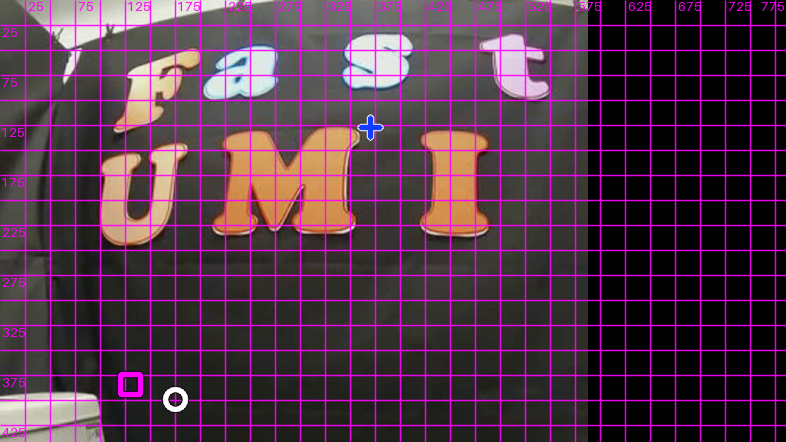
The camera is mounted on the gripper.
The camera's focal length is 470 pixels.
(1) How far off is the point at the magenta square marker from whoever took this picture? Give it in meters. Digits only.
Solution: 1.22
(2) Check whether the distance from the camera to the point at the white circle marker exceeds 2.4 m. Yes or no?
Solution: no
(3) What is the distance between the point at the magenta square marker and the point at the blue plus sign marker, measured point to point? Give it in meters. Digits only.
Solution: 1.05
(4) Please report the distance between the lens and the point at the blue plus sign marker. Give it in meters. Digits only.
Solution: 1.25
